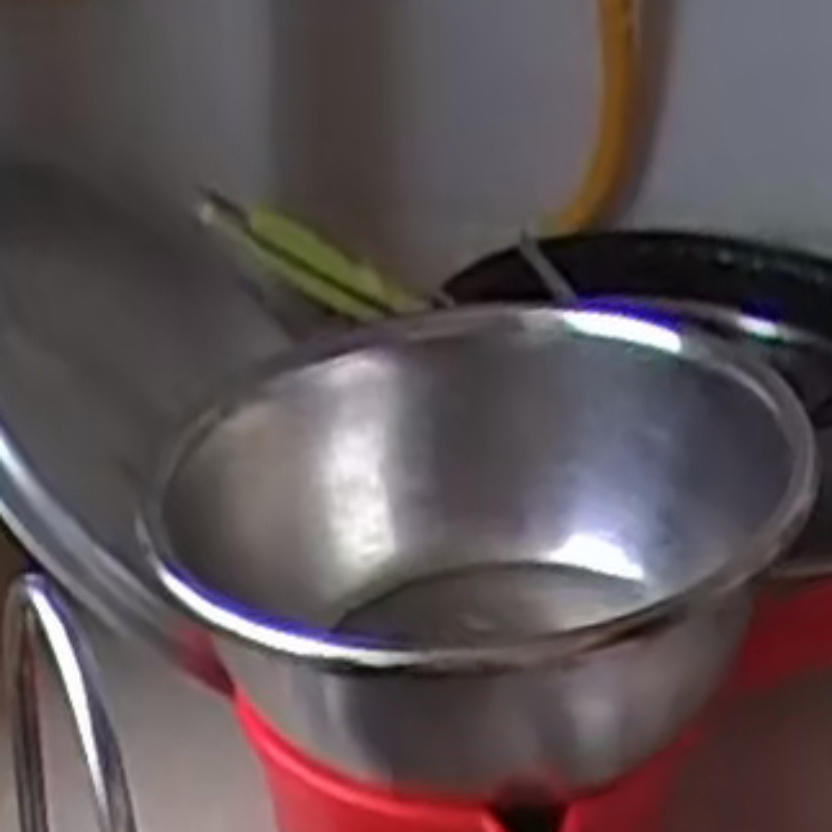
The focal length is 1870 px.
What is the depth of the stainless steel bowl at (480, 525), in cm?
71.0
